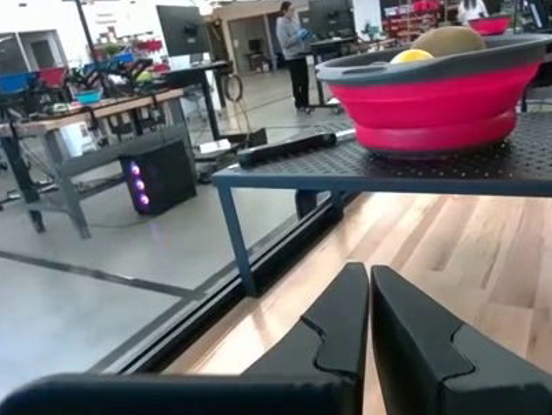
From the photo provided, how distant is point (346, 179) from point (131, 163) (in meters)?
3.361

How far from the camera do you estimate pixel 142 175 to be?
11.559 feet

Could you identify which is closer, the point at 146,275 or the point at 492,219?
the point at 492,219

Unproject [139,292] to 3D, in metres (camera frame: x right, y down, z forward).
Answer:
(-0.705, 0.449, 2.427)

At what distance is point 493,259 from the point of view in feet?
1.338

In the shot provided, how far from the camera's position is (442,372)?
0.188ft

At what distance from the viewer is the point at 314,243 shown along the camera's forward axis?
537 mm

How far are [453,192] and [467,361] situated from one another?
29.3cm

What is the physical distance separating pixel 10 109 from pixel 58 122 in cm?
45.7

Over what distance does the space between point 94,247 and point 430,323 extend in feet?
11.026

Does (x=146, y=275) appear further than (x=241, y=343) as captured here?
Yes

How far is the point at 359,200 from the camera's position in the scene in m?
0.630

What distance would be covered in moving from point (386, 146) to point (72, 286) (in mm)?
2651

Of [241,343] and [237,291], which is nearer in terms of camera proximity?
[241,343]

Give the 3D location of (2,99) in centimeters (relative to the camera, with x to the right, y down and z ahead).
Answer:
(-188.9, -74.5, 333.9)

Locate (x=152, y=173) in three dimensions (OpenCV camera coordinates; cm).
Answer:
(-94.1, -26.3, 357.7)

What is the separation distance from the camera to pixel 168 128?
4.004 metres

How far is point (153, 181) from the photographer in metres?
3.595

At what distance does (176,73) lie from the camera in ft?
13.641

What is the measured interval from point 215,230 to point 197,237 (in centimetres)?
13.2

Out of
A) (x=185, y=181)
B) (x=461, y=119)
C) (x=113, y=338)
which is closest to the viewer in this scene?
(x=461, y=119)

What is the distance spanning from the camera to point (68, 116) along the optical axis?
10.639ft

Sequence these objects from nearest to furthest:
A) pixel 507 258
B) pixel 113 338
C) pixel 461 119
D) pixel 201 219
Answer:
pixel 461 119 < pixel 507 258 < pixel 113 338 < pixel 201 219
